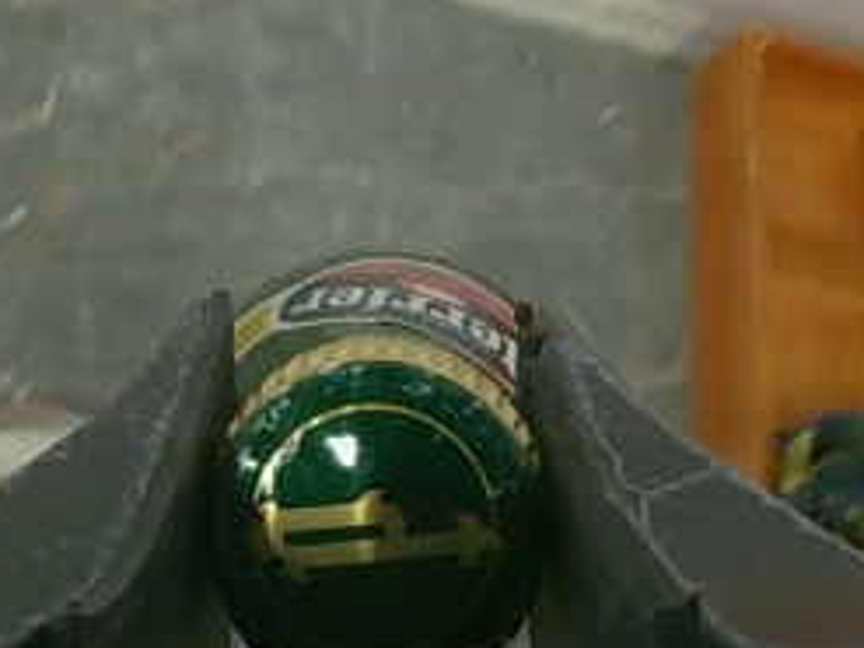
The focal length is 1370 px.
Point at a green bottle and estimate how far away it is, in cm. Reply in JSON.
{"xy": [383, 509], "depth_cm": 9.1}
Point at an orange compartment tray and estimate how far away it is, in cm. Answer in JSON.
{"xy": [858, 183], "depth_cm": 61.5}
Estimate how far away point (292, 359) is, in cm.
12.0
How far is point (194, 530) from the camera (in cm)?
8.6
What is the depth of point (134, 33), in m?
0.524
